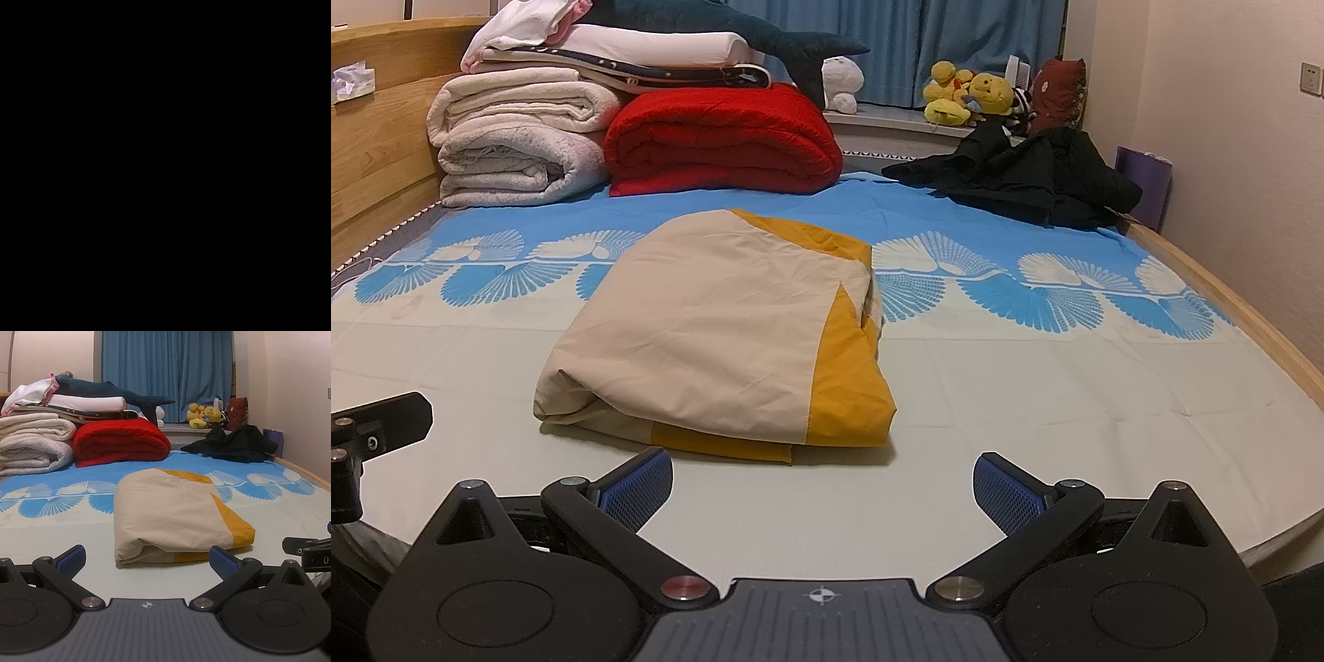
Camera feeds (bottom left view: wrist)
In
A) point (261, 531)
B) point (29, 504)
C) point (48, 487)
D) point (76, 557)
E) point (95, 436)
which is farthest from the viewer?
point (95, 436)

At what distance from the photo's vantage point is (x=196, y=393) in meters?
2.200

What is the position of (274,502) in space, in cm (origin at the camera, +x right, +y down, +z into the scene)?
(44.9, 2.0, 68.5)

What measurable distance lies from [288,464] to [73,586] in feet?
4.654

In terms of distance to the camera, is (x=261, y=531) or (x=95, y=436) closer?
(x=261, y=531)

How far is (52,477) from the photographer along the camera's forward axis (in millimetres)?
874

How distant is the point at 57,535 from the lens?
460mm

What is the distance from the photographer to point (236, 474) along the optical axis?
969mm

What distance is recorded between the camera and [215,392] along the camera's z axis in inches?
86.85

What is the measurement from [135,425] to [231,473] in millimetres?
599

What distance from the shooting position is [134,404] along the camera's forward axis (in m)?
1.188

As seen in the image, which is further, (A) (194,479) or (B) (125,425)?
(B) (125,425)

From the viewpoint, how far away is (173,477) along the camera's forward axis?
62.8 cm

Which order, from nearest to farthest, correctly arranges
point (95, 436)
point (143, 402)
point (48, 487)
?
point (48, 487)
point (95, 436)
point (143, 402)

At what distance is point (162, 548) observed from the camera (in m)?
0.373

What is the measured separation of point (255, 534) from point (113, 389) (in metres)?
1.189

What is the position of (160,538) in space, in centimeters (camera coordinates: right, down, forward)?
(-1.0, 8.4, 37.7)

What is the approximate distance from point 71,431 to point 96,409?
0.198 meters

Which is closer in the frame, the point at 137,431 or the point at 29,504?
the point at 29,504

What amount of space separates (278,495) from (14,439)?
1452 mm

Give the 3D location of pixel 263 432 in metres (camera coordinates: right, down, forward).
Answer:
(0.958, -0.618, 1.586)

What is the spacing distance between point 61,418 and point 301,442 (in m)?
1.889

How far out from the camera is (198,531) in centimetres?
41.2
